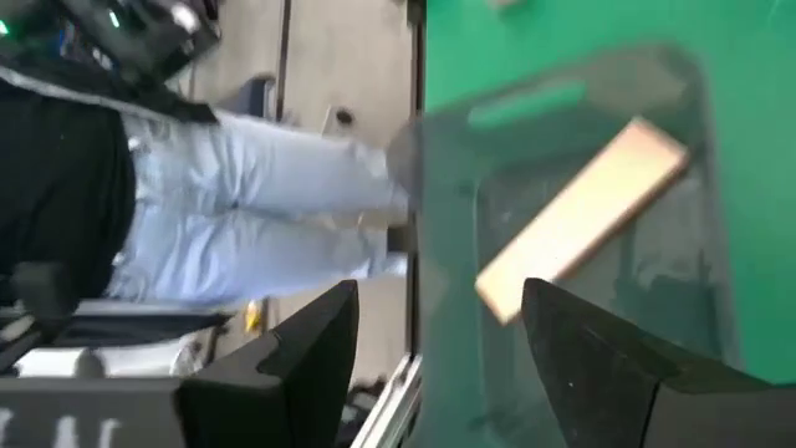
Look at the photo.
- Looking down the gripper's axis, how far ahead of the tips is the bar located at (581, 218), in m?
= 0.101
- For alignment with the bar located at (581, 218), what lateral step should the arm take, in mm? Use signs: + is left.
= -83
